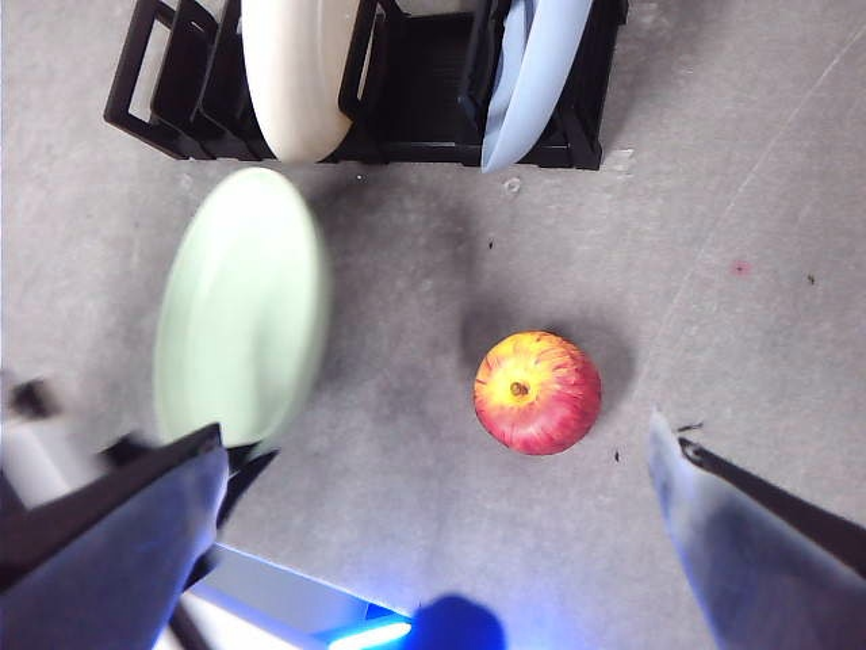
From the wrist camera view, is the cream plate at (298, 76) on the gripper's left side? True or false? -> True.
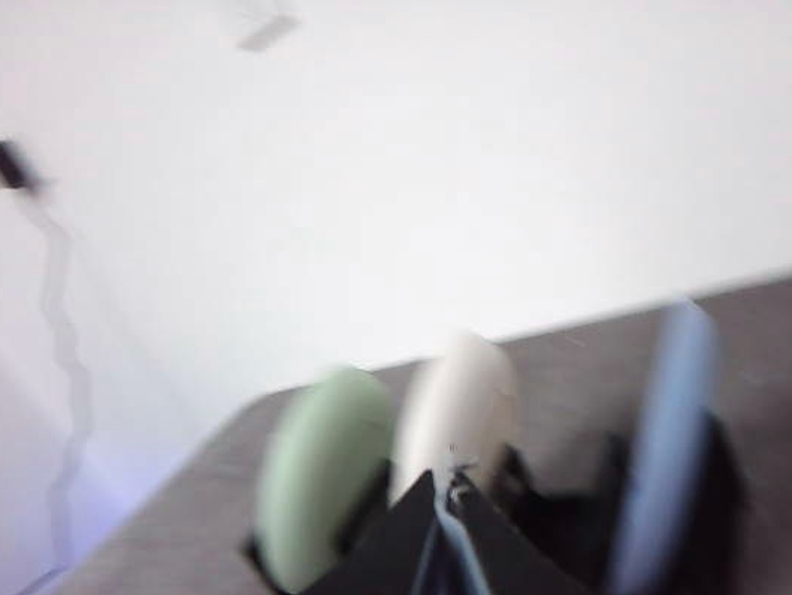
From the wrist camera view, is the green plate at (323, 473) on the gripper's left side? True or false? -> True.
